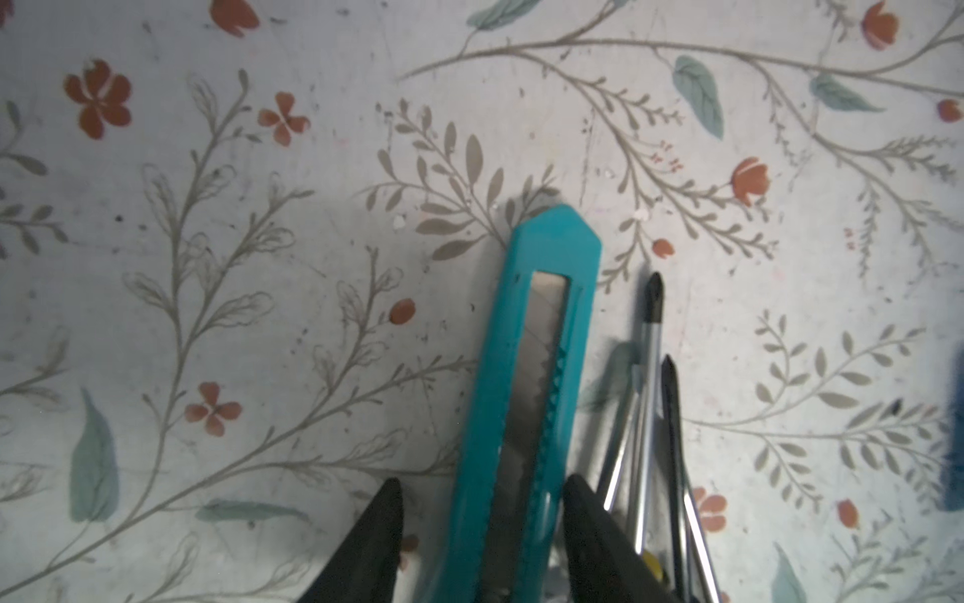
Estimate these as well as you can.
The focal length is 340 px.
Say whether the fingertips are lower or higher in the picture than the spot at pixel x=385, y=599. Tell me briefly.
The fingertips are higher in the picture.
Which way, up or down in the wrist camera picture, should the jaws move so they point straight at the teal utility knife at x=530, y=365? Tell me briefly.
Up, toward the teal utility knife.
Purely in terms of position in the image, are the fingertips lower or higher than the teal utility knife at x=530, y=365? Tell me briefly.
In the image, the fingertips appear lower than the teal utility knife at x=530, y=365.
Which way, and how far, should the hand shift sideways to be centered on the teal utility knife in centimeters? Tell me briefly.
Probably 1.4 cm to the right.
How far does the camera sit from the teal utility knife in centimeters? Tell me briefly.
About 9.3 cm from the camera.
